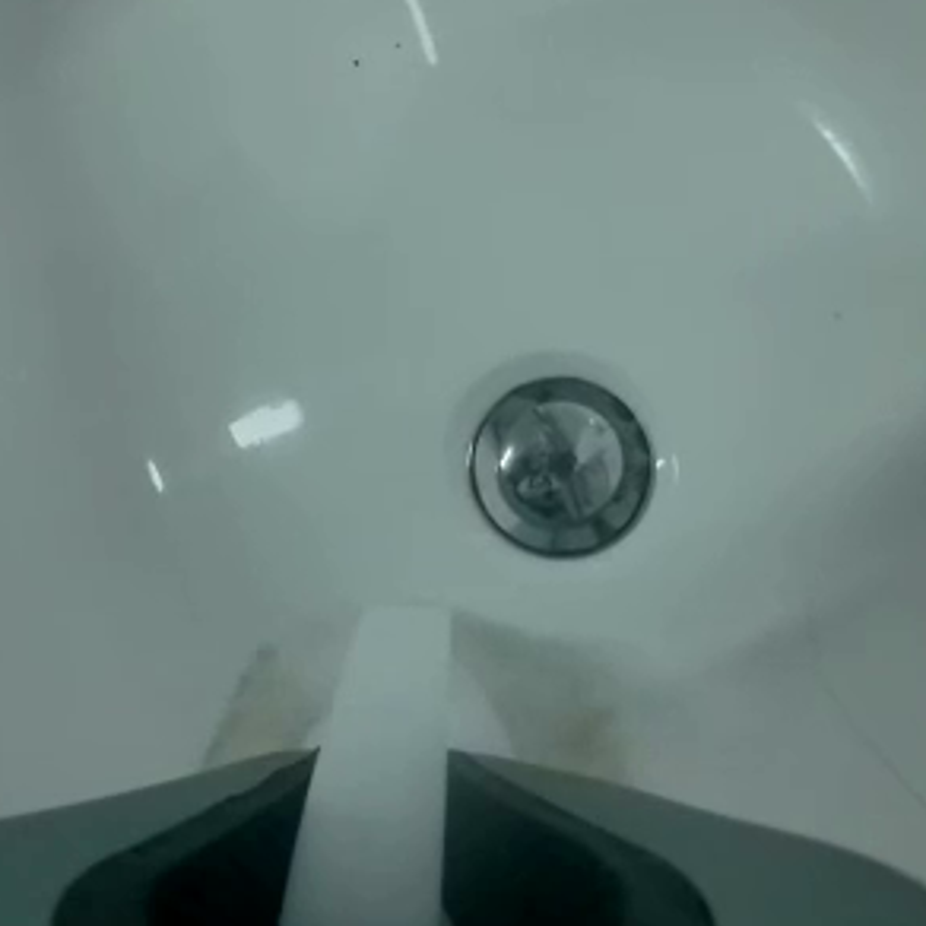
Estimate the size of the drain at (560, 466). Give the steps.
True size ≈ 6.8 cm
Opposite edges: (497, 403), (624, 531)
Size in pixels = √((624 − 497)² + (531 − 403)²) = 180 px
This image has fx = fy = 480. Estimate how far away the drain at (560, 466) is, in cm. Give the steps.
Depth = focal length × true size / size in pixels = 480 × 6.8 / 180 = 18.1 cm
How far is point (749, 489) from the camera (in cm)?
15.9
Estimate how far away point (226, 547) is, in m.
0.192
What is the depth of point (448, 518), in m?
0.181
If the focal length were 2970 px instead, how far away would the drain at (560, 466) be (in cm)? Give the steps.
Depth = focal length × true size / size in pixels = 2970 × 6.8 / 180 = 112.2 cm
